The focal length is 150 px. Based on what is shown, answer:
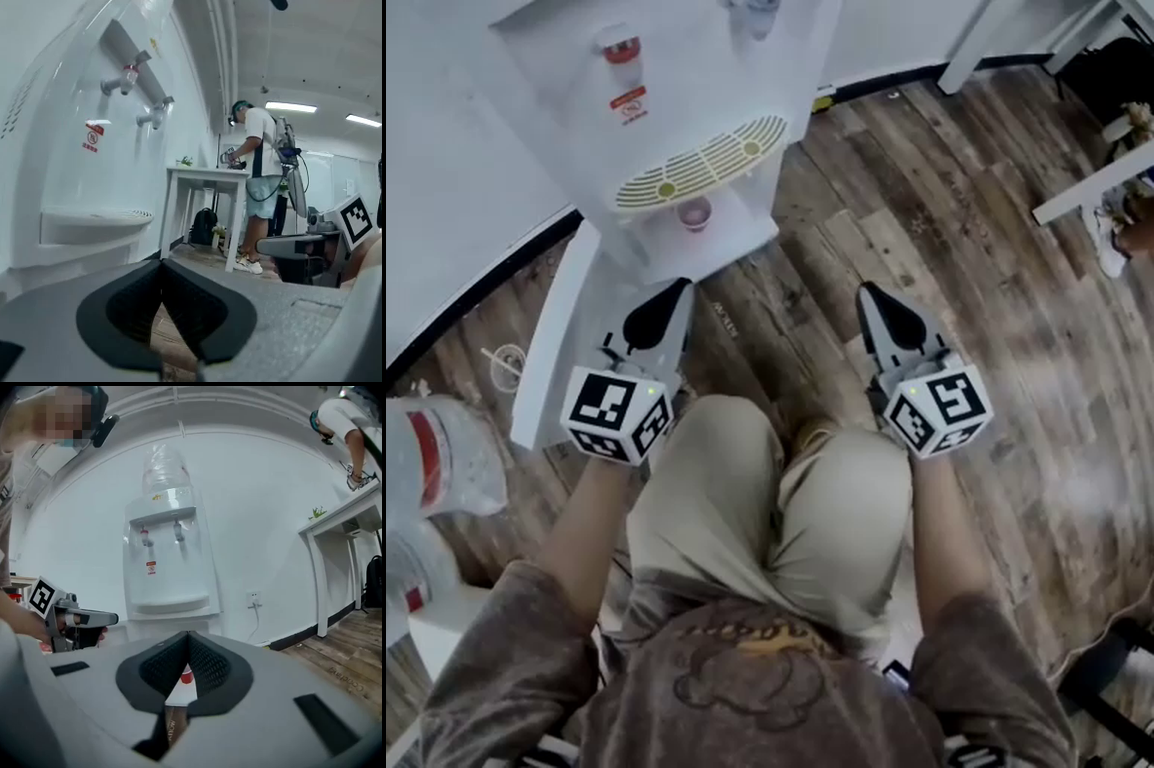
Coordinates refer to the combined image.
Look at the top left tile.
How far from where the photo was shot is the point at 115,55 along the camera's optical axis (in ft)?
0.572

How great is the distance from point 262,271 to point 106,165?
1465mm

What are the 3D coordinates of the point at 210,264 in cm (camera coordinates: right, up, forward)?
(18.4, -65.4, 125.9)

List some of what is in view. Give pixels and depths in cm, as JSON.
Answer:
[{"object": "dispenser", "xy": [94, 159], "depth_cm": 18.4}]

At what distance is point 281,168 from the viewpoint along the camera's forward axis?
114.6cm

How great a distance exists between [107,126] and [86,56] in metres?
0.110

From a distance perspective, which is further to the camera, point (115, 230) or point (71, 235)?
point (115, 230)

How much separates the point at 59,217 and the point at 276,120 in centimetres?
152.7

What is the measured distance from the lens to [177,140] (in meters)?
1.325

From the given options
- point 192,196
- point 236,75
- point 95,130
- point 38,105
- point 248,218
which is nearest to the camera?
point 38,105

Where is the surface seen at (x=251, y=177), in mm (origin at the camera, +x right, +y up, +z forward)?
(500, 112, 1192)

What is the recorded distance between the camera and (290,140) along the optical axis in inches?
43.08

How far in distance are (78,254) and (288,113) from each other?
16.207ft

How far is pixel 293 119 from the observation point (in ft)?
12.264

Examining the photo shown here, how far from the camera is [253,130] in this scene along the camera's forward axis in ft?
3.681

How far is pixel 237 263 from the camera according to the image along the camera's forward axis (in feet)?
4.036

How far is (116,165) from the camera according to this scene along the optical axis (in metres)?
0.233

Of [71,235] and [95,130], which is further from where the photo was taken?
[95,130]
